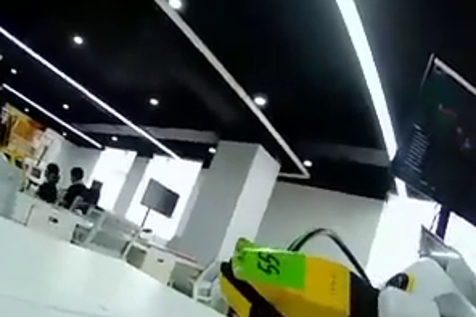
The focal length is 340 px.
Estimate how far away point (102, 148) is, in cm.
616.3
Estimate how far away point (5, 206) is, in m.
1.18
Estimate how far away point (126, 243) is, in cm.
274.2
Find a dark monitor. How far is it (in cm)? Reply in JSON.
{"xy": [462, 155], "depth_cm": 78.2}
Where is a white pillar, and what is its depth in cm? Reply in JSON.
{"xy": [237, 187], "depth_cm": 453.8}
